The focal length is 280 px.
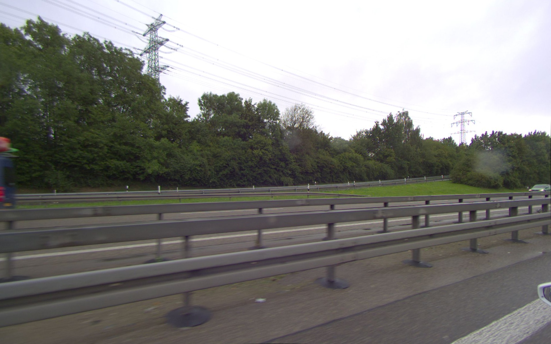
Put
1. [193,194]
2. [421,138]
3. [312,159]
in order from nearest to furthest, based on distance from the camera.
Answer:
1. [193,194]
2. [312,159]
3. [421,138]

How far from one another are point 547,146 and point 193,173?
90991 mm

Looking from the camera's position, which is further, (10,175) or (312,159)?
(312,159)

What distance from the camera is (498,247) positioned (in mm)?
6190

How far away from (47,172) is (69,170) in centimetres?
76

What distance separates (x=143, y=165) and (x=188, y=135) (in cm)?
1133

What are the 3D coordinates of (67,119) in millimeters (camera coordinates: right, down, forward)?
(-20001, -4980, 26949)

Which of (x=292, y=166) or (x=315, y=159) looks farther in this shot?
(x=315, y=159)

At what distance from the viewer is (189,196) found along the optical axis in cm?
2600

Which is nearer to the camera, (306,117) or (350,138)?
(306,117)

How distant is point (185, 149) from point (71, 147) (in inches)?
1054

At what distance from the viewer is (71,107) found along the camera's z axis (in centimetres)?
2805

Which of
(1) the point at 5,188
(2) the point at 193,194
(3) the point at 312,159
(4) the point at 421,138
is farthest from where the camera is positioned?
(4) the point at 421,138

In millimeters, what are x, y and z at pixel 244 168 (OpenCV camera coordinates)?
(-4852, -858, 41834)

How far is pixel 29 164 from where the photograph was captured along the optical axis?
11616 mm

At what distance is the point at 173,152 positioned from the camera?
36.6 meters

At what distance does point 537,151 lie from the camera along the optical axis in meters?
69.7

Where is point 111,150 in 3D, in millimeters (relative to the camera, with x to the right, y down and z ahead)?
(-18736, -2526, 31944)

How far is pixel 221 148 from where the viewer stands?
134ft

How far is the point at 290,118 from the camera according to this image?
4977 cm

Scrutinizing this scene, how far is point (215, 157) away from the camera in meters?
39.5

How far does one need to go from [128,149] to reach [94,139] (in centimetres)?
451

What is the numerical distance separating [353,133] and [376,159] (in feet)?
46.6
